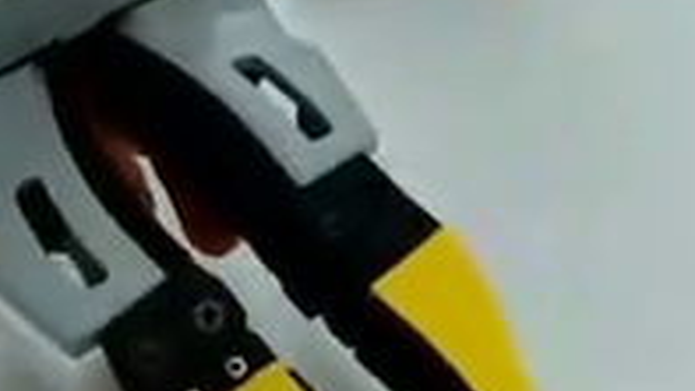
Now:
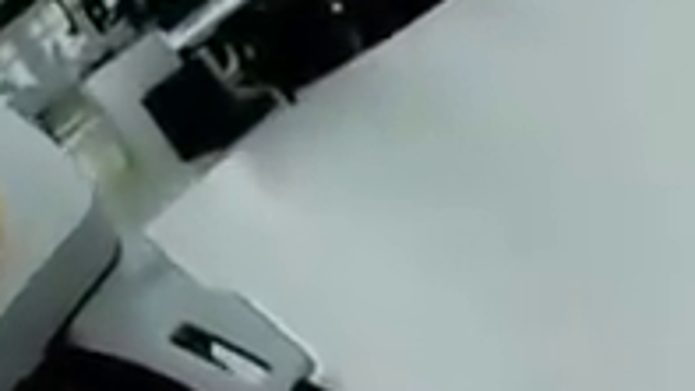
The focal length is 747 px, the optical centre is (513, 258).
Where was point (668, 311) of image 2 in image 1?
[691, 277]
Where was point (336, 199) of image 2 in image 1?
[379, 55]
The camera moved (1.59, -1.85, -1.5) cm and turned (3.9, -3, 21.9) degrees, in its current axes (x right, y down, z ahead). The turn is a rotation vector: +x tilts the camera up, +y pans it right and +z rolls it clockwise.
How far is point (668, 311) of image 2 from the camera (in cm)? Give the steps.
Match in image 1: (691, 277)
Lens distortion: small
Without the rotation = (691, 277) rotated by (-3.9, 3, -21.9) degrees = (736, 251)
Shift in x = 736 − 668 = 68 px
Pixels from centre = 736 − 513 = 223 px
Depth = (focal length × move right − pixels from centre × move ahead) ÷ shift = (747 × 1.59 − 223 × (-1.5)) ÷ 68 = (1187.73 − (-334.5)) ÷ 68 = 1522.23 ÷ 68 = 22.4 cm
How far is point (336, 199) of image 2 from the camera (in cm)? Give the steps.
Match in image 1: (379, 55)
Lens distortion: too large to triangulate
Estimated depth ≈ 39.9 cm
